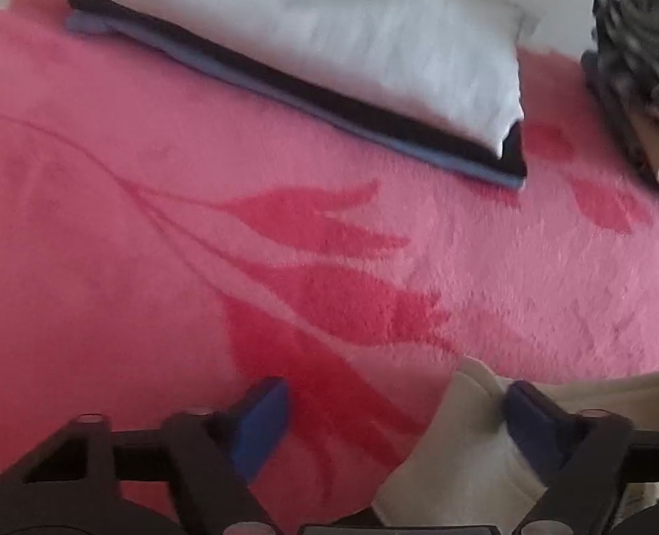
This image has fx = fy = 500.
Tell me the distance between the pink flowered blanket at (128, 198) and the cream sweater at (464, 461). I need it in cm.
15.7 centimetres.
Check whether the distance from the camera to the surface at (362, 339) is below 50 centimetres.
Yes.
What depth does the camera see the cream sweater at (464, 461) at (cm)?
13.4 centimetres.
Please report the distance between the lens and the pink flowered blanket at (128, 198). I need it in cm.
19.1 centimetres.
